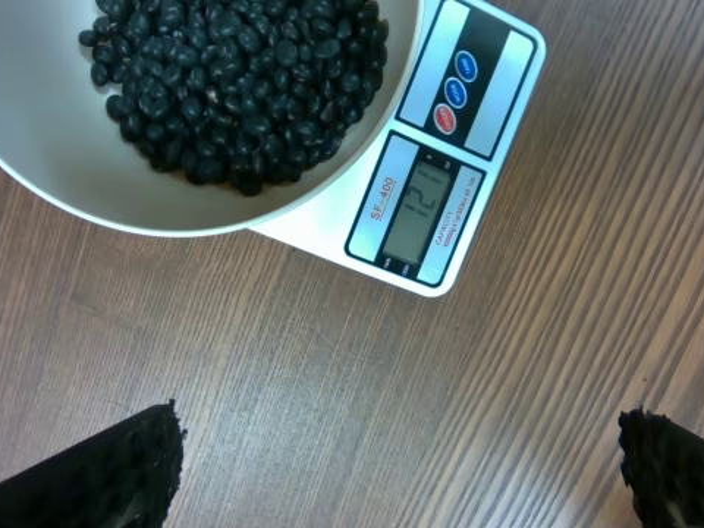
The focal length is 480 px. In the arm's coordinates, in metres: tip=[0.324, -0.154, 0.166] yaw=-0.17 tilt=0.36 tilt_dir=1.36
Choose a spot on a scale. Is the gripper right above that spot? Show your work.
Scale: pixel (390, 222)
Going straight down, the gripper lands at: (405, 296)
Error right in the image ≈ -0.008 m
Error up in the image ≈ 0.042 m
Image right, in the arm's axes = (cos(yaw), sin(yaw)) = (cos(-0.17), sin(-0.17)) = (0.986, -0.169)
Image up, in the arm's axes = (-sin(yaw), cos(yaw)) = (0.169, 0.986)
Move = error right × image right + error up × image up = -0.008 × (0.986, -0.169) + 0.042 × (0.169, 0.986) = (-0.001, 0.043) m
Target = tip + move = (0.324, -0.154) + (-0.001, 0.043) = (0.323, -0.111) m
Length of the move = √((-0.001)² + 0.043²) = 0.043 m
Lined up (within 0.02 m)? 0.043 ≥ 0.02, so no
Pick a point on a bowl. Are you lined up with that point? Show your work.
Bowl: pixel (25, 101)
Going straight down, the gripper lands at: (405, 296)
Error right in the image ≈ -0.147 m
Error up in the image ≈ 0.086 m
Image right, in the arm's axes = (cos(yaw), sin(yaw)) = (cos(-0.17), sin(-0.17)) = (0.986, -0.169)
Image up, in the arm's axes = (-sin(yaw), cos(yaw)) = (0.169, 0.986)
Move = error right × image right + error up × image up = -0.147 × (0.986, -0.169) + 0.086 × (0.169, 0.986) = (-0.130, 0.110) m
Target = tip + move = (0.324, -0.154) + (-0.130, 0.110) = (0.194, -0.044) m
Length of the move = √((-0.130)² + 0.110²) = 0.170 m
Lined up (within 0.02 m)? 0.170 ≥ 0.02, so no
